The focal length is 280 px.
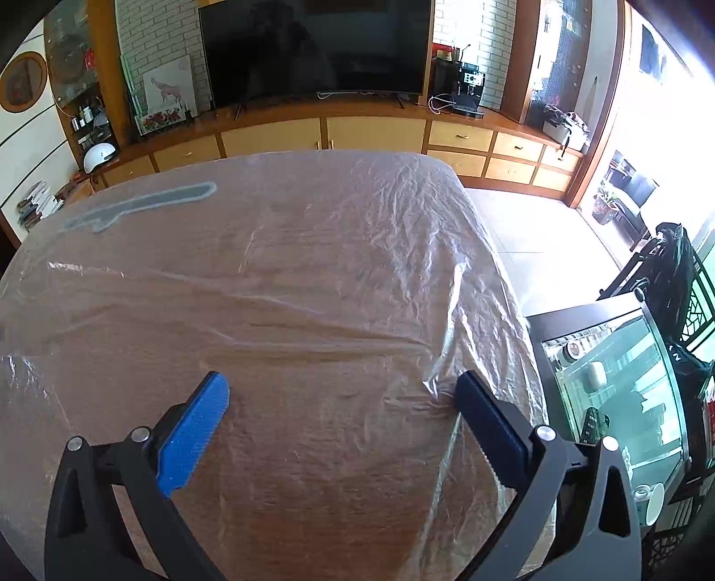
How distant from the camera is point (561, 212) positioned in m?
1.579

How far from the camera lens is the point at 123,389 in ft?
0.355

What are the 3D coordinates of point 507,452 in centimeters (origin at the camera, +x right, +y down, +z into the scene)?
(5.1, 4.7, 6.6)

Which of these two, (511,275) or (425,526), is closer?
(425,526)

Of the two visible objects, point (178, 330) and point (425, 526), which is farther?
point (178, 330)

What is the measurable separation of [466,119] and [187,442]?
1791 mm

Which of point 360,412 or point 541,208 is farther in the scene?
point 541,208

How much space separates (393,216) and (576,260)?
5.979 feet

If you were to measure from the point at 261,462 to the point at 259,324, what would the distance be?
0.067m

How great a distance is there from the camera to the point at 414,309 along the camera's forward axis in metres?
0.140

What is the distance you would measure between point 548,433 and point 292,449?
0.095 m

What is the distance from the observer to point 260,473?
0.306 feet

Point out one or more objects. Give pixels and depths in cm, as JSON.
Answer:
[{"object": "table", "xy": [313, 492], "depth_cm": 9.0}]

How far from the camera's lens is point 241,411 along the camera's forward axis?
108 millimetres

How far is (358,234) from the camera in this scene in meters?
0.172

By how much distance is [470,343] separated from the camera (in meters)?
0.128

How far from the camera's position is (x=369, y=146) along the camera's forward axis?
4.546 ft

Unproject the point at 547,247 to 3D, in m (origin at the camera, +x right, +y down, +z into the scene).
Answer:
(1.234, -0.333, 1.328)
